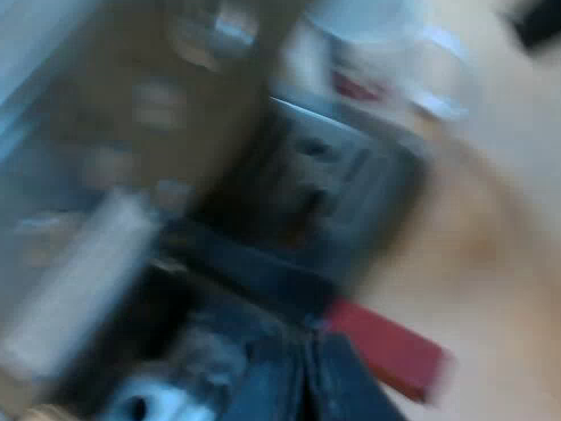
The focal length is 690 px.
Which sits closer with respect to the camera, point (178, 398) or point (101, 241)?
point (101, 241)

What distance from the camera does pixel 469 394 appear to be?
441 millimetres

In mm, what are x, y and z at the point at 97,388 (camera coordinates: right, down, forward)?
(-110, 107, 415)

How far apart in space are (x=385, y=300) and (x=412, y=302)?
0.062 ft

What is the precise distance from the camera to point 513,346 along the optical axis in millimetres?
454

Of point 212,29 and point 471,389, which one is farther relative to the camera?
point 471,389

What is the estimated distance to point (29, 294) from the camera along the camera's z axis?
0.214m

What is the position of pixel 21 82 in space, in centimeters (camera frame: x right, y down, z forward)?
(-6.8, -3.4, 18.4)

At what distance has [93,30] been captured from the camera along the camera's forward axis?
0.657 feet

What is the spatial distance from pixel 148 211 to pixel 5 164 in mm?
71

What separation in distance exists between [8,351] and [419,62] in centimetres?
42.5

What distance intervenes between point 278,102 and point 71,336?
0.319 meters

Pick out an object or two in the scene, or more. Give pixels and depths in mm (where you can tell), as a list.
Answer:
- drip tray (340, 184): 474 mm
- measuring glass (380, 8)

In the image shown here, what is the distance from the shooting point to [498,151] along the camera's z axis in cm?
54.2

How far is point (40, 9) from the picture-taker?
18.5cm

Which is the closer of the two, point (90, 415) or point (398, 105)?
point (90, 415)

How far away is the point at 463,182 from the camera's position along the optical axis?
531 mm

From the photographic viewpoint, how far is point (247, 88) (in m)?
0.286
